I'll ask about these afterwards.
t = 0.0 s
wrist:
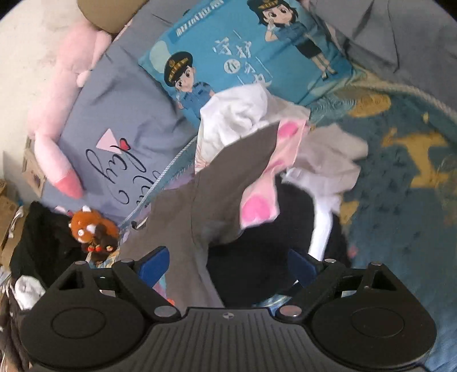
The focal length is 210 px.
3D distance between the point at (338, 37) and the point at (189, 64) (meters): 0.319
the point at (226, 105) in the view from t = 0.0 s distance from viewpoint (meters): 0.317
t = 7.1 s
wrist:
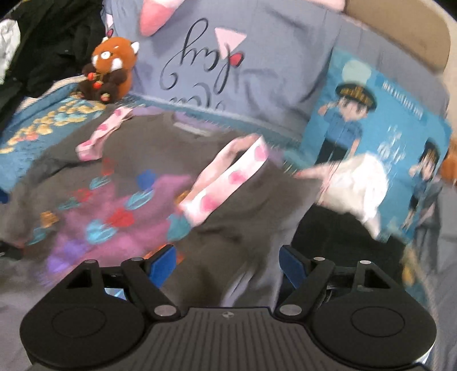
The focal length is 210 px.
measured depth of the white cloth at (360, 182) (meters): 0.273
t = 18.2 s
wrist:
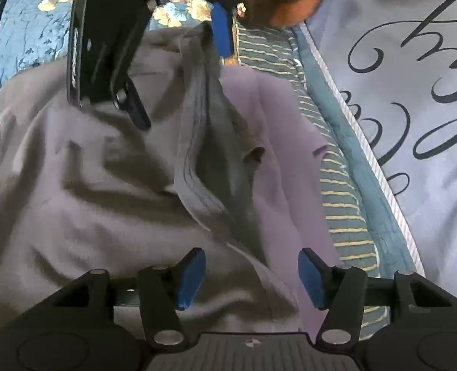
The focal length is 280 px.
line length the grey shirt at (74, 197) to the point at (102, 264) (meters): 0.058
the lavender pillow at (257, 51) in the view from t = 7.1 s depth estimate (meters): 0.480
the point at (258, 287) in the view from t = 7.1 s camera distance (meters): 0.158
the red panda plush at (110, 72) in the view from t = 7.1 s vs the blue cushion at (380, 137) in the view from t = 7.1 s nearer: blue cushion
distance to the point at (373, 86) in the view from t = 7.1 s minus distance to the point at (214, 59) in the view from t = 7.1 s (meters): -0.161
